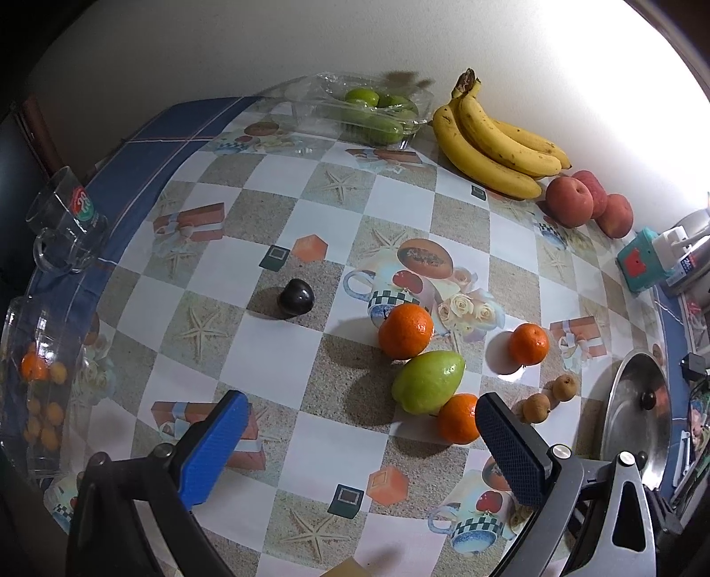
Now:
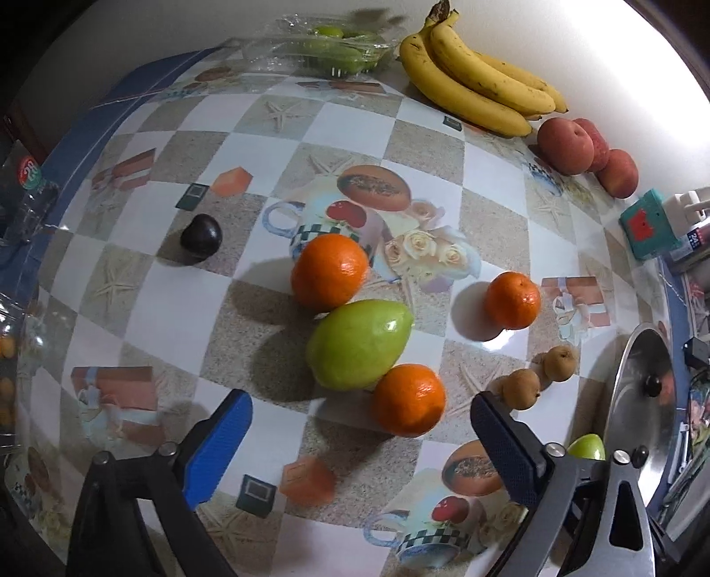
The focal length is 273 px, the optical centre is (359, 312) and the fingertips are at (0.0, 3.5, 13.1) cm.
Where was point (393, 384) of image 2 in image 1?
[455, 407]
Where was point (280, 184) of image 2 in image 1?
[352, 254]
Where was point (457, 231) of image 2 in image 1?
[487, 292]
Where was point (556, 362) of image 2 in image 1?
[562, 387]
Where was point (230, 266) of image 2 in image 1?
[320, 322]
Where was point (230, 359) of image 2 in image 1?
[326, 396]
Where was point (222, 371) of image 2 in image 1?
[321, 405]
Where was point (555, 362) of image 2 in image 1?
[561, 387]
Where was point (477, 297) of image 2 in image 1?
[503, 343]
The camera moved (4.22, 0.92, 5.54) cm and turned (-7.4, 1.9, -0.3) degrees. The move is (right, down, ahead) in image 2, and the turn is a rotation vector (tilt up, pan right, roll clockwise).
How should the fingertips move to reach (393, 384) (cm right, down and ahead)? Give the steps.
Match in image 1: (455, 407)
Lens distortion: too large to triangulate
Estimated depth: about 11.9 cm
Right of the camera = (x - centre x) * depth / focal length = (393 - 359) * 11.9 / 273 = 1.5 cm
Down from the camera = (y - centre y) * depth / focal length = (384 - 312) * 11.9 / 273 = 3.1 cm
From the fingertips = (right, down, depth) - fingertips = (1.5, 3.1, 11.9) - (0.0, 3.5, 13.1) = (1.5, -0.4, -1.2) cm
Is that point where the fingertips would close? yes
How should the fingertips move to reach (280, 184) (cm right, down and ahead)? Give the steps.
Match in image 1: (352, 254)
Lens distortion: too large to triangulate
Estimated depth: about 17.0 cm
Right of the camera: about -5.6 cm
Down from the camera: about -9.0 cm
From the fingertips = (right, down, depth) - fingertips = (-5.6, -9.0, 17.0) - (0.0, 3.5, 13.1) = (-5.6, -12.5, 3.9) cm
Is that point where the fingertips would close? no
